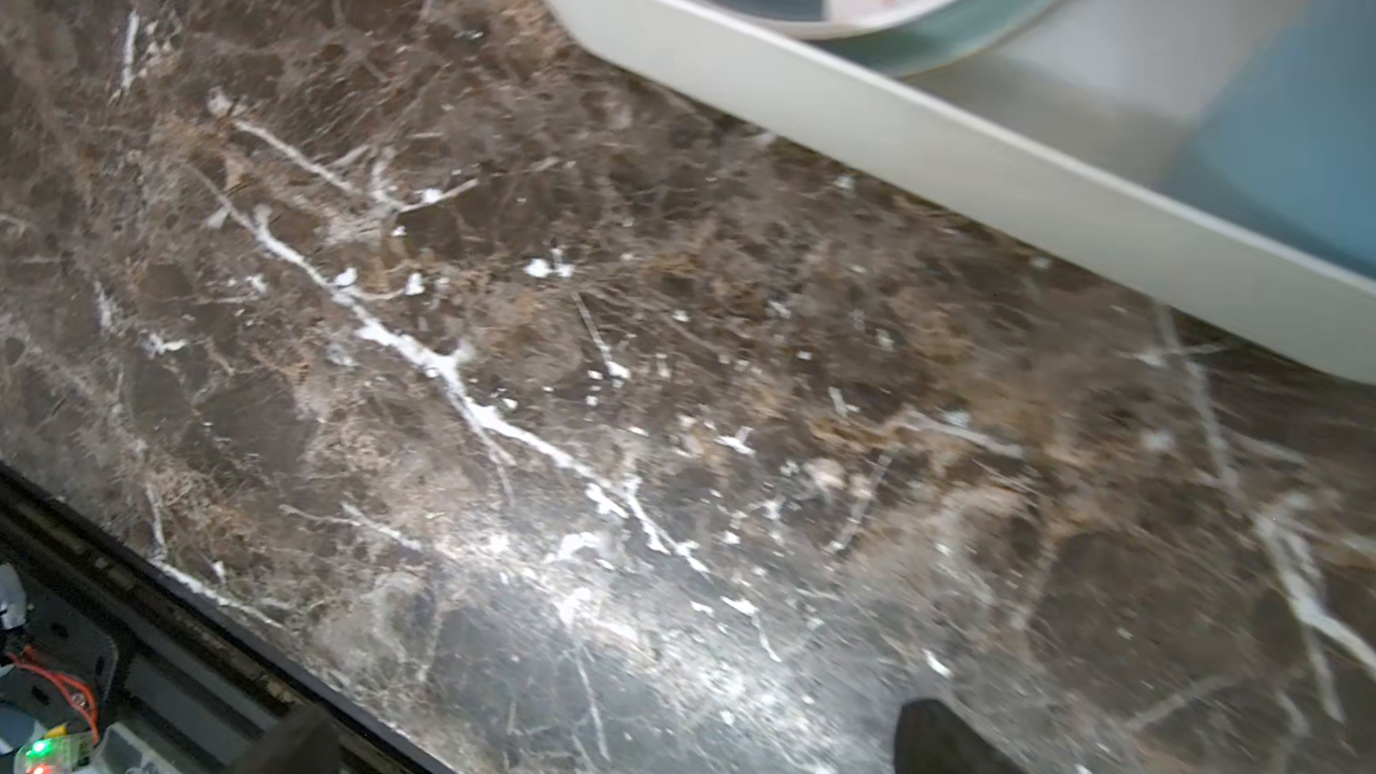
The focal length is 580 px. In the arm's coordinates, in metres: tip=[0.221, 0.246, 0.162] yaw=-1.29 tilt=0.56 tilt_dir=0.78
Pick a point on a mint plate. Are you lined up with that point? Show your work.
Mint plate: at (957, 43)
Going straight down, the gripper lands at: (718, 539)
Error right in the picture: about 0.081 m
Error up in the picture: about 0.160 m
Picture right, in the arm's axes = (cos(yaw), sin(yaw)) = (cos(-1.29), sin(-1.29)) = (0.277, -0.961)
Picture up, in the arm's axes = (-sin(yaw), cos(yaw)) = (0.961, 0.277)
Move = error right * picture right + error up * picture up = 0.081 * (0.277, -0.961) + 0.160 * (0.961, 0.277) = (0.176, -0.034) m
Goal = tip + move = (0.221, 0.246) + (0.176, -0.034) = (0.397, 0.212) m
Length of the move = sqrt(0.176^2 + (-0.034)^2) = 0.179 m
Lined up (within 0.02 m)? 0.179 >= 0.02, so no
